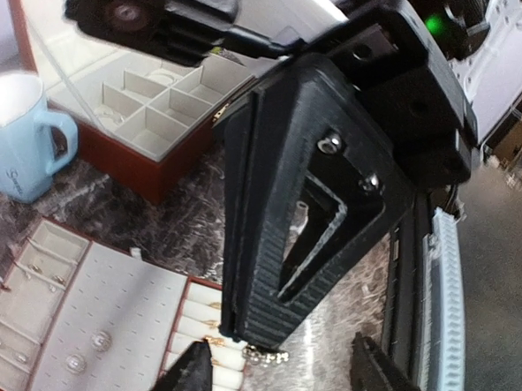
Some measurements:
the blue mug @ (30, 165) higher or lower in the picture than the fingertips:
higher
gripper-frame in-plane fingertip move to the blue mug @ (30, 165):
left 21.9 cm / up 2.6 cm
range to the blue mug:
20.6 cm
